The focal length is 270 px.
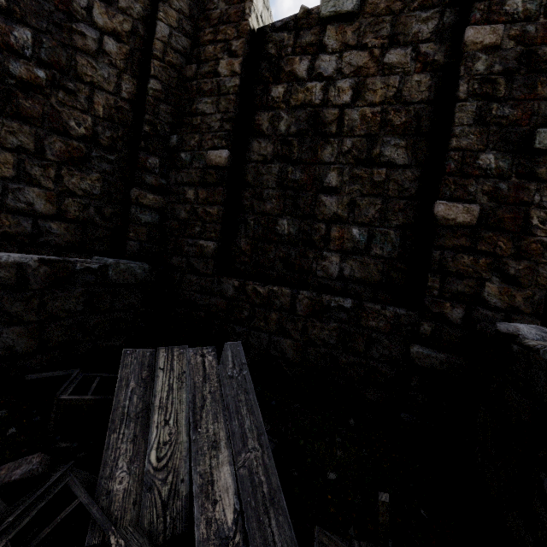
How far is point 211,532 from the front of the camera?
2068mm

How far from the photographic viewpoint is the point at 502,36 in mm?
3527

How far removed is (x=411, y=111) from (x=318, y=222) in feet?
7.06

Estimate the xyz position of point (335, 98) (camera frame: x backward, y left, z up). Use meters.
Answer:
(-4.57, -1.04, 2.92)

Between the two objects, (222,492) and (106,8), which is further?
(106,8)

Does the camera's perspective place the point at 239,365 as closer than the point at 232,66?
Yes

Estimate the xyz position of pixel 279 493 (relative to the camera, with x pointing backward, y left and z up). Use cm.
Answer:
(-236, -6, -190)

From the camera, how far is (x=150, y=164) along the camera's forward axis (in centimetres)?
516

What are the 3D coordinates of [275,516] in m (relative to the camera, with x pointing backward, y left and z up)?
(-2.22, -0.02, -1.98)

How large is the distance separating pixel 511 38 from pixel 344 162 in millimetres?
2436

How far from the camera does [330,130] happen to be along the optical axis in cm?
459

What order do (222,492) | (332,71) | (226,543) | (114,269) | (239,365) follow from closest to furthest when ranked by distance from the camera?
(226,543)
(222,492)
(239,365)
(114,269)
(332,71)

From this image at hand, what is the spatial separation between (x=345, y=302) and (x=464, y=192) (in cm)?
217

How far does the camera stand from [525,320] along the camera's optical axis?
340 cm

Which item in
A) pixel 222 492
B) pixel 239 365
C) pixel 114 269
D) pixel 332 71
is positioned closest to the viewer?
pixel 222 492

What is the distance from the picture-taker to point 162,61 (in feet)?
16.5

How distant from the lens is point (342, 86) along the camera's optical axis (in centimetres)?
454

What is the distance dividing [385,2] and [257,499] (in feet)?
22.4

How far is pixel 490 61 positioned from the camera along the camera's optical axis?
3.57 metres

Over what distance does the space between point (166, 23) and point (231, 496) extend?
7148 millimetres

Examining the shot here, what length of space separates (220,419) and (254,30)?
6414 millimetres

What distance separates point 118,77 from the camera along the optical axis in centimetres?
493
